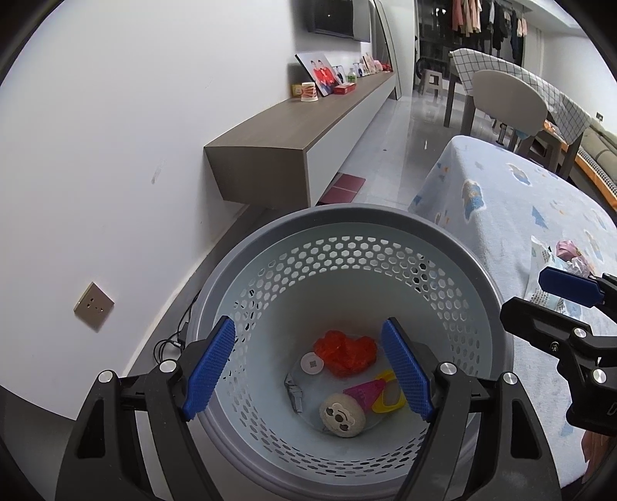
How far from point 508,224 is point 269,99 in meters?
0.90

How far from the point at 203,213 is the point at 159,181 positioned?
0.643ft

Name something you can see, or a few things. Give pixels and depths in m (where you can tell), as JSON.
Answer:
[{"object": "red crumpled wrapper", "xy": [347, 351], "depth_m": 0.339}, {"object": "pink mesh shuttlecock", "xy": [364, 391]}, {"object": "socket", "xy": [93, 306]}, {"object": "long low cabinet", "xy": [293, 127], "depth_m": 0.602}, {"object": "grey perforated bin", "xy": [347, 227], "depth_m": 0.249}]

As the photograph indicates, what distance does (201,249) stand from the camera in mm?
703

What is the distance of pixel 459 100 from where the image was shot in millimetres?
2674

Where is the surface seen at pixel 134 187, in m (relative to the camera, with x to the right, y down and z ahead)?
(-0.405, -0.163, 0.424)

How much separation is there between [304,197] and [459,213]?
1.266ft

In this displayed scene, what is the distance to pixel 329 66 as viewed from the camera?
0.94 metres

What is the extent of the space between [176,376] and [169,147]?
1.987 feet

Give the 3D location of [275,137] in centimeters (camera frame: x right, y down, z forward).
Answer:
(-8.8, -31.7, 56.2)

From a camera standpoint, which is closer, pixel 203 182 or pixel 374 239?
pixel 374 239

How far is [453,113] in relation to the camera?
2.12m

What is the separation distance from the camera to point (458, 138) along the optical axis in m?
0.42

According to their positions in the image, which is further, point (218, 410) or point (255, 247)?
point (255, 247)

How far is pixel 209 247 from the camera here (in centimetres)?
73.2

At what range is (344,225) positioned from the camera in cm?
24.8

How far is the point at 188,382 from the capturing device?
6.6 centimetres

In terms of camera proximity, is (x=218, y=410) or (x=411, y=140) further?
(x=411, y=140)
